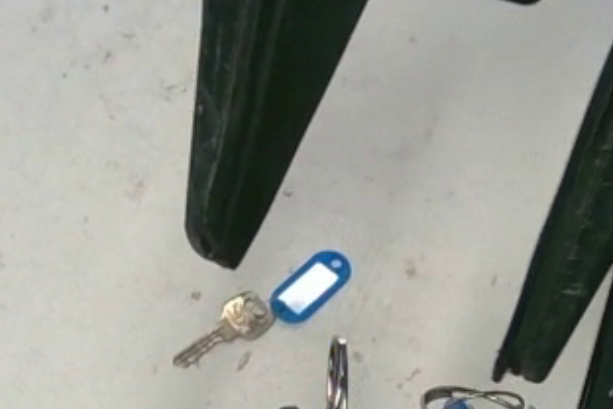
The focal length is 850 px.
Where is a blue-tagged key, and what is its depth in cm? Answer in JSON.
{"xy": [315, 280], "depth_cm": 42.8}
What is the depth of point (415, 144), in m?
0.47
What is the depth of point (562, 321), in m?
0.13
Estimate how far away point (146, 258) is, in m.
0.44
